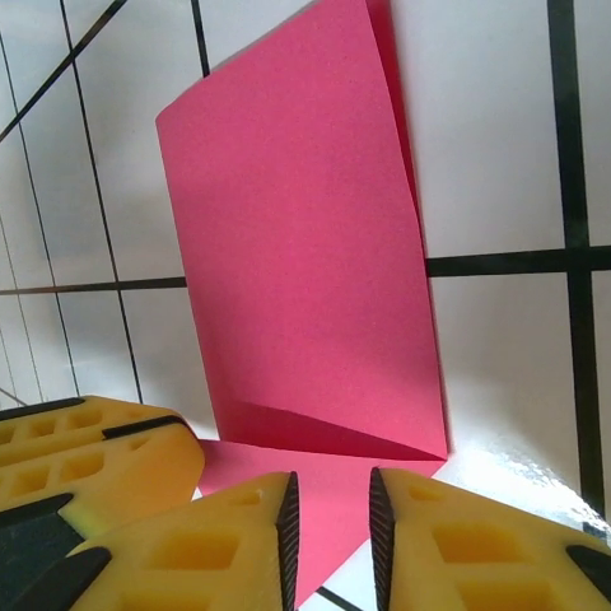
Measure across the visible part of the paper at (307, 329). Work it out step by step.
Physical size ~ 14.5 cm
Endpoints: (272, 34), (336, 566)
Size in pixels = sqrt((336 - 272)**2 + (566 - 34)**2) = 536 px
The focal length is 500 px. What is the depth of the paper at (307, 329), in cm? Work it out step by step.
Depth = focal length * physical size / size in pixels = 500 * 14.5 / 536 = 13.5 cm
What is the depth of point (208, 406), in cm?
18.9
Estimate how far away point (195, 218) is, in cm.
16.5
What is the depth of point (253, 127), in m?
0.135
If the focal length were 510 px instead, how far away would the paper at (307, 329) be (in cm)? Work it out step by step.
Depth = focal length * physical size / size in pixels = 510 * 14.5 / 536 = 13.8 cm
